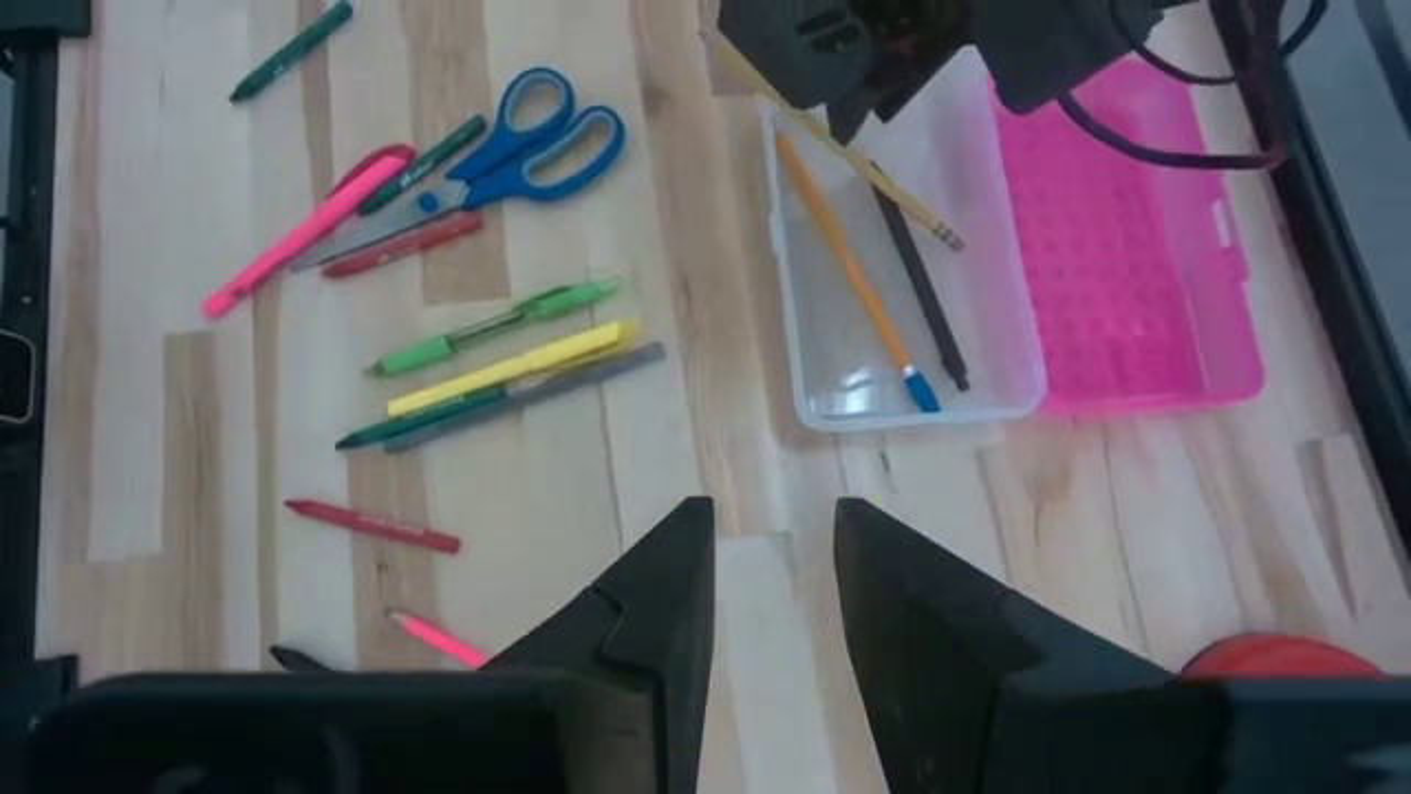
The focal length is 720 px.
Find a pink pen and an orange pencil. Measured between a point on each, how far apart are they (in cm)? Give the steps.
Pink pen: pixel (340, 206), depth ≈ 38.4 cm
Orange pencil: pixel (805, 186), depth ≈ 41.8 cm
Offset across the image ≈ 25.6 cm
Depth offset = 41.8 - 38.4 = 3.4 cm
Distance = sqrt(offset across the image^2 + depth offset^2) = sqrt(25.6^2 + 3.4^2) = 25.8 cm
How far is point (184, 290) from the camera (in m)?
0.37
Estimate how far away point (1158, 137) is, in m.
0.44
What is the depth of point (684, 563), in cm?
8.0
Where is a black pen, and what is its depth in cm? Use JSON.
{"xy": [953, 360], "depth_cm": 39.9}
